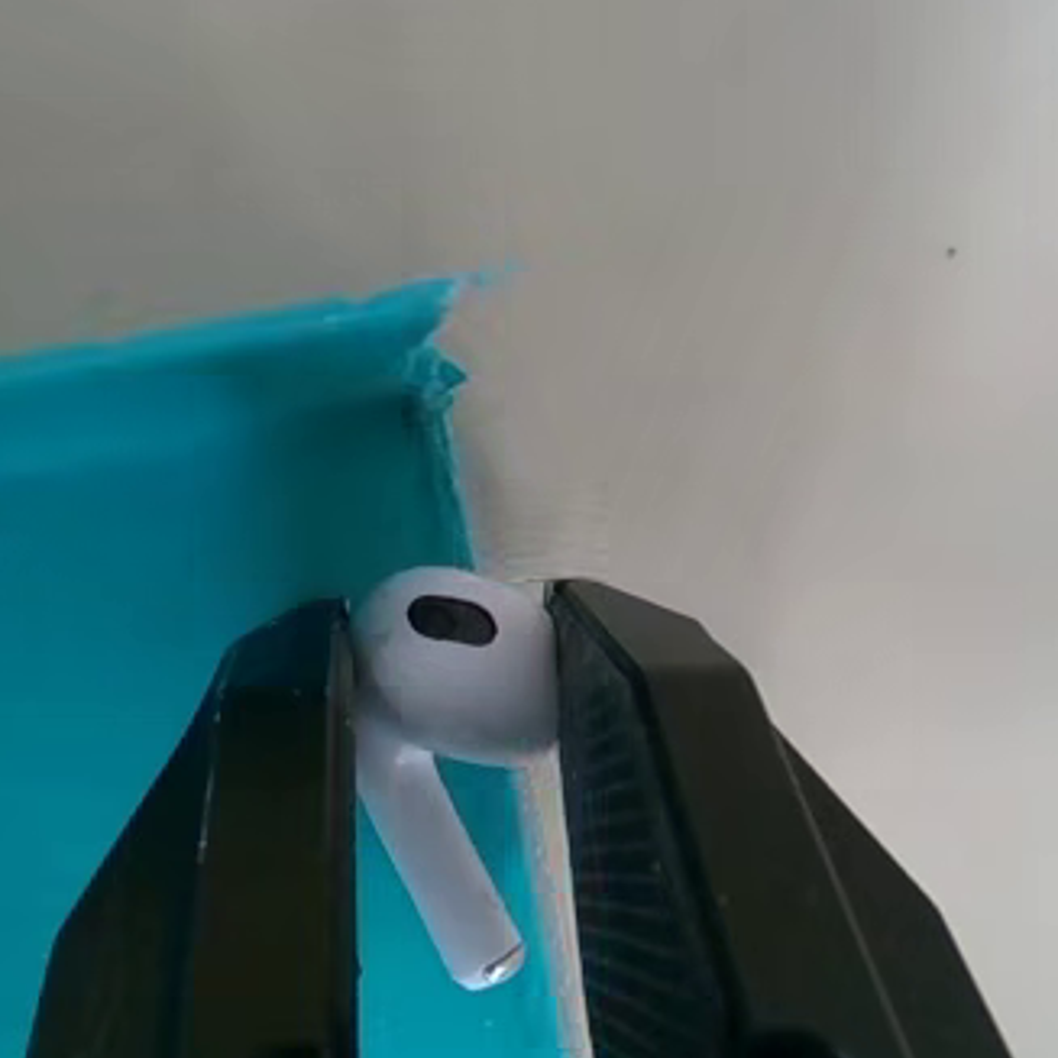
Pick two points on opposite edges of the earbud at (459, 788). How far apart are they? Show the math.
True size ≈ 3.3 cm
Endpoints: (450, 566), (468, 989)
Size in pixels = sqrt((468 - 450)^2 + (989 - 566)^2) = 423 px
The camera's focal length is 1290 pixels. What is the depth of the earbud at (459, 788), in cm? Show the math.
Distance from the camera = focal length * true size / size in pixels = 1290 * 3.3 / 423 = 10.1 cm
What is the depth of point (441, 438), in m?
0.119
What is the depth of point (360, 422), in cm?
12.1
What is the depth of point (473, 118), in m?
0.118
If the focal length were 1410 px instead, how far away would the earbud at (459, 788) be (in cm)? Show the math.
Distance from the camera = focal length * true size / size in pixels = 1410 * 3.3 / 423 = 11.0 cm
